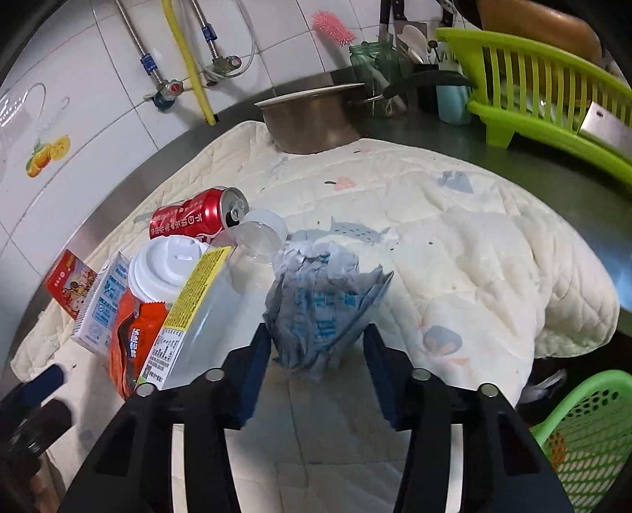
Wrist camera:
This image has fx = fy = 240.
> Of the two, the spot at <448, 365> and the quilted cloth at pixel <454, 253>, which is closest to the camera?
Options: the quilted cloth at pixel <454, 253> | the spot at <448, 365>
the spot at <448, 365>
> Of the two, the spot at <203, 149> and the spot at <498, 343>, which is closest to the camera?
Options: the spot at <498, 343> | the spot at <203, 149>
the spot at <498, 343>
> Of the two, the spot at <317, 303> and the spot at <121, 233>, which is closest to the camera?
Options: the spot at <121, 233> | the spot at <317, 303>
the spot at <317, 303>
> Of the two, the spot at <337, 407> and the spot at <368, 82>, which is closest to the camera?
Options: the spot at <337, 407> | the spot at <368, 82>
the spot at <337, 407>
